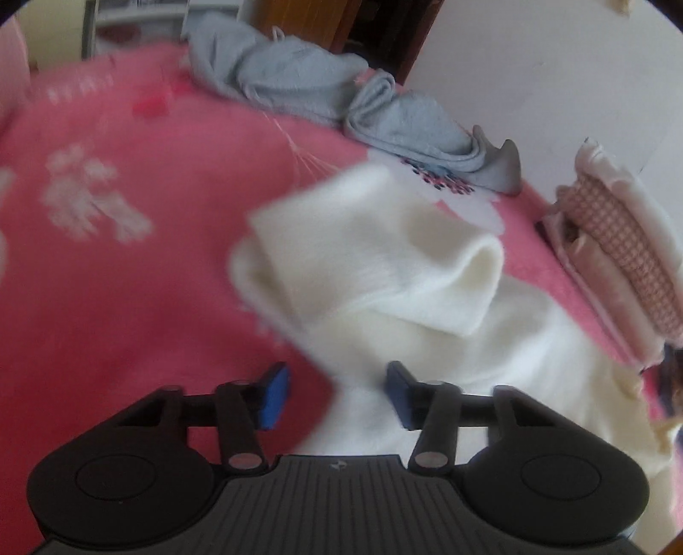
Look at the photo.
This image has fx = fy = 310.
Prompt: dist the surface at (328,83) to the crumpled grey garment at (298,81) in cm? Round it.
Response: approx. 4 cm

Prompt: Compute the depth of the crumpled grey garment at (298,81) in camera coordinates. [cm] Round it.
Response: approx. 35 cm

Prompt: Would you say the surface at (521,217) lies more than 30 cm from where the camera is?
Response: yep

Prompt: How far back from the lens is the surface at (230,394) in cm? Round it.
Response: approx. 8 cm

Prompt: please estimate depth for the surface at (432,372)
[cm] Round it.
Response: approx. 17 cm

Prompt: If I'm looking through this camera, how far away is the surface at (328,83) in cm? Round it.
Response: approx. 37 cm

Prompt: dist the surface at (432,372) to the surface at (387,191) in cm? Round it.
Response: approx. 13 cm

